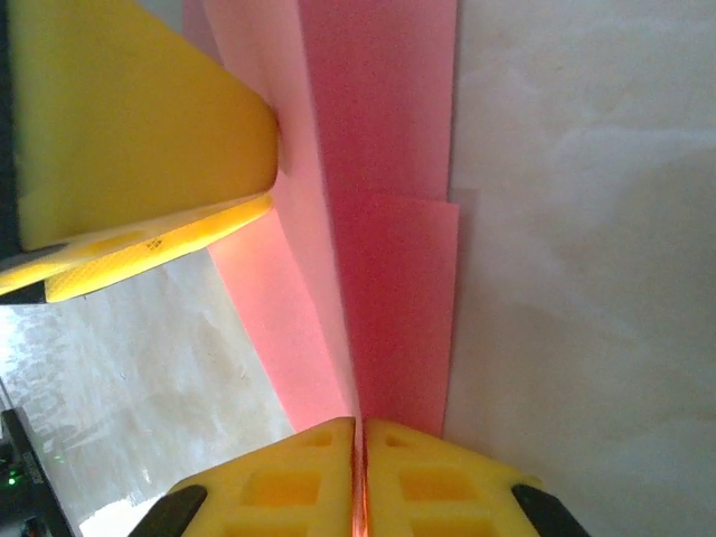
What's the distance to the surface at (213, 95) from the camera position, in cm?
The distance from the camera to the surface at (213, 95) is 6.7 centimeters.
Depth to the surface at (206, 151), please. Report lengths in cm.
In camera coordinates, the surface at (206, 151) has a depth of 6.6 centimeters.
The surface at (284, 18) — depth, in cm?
The distance from the camera to the surface at (284, 18) comes out to 9.7 centimeters.
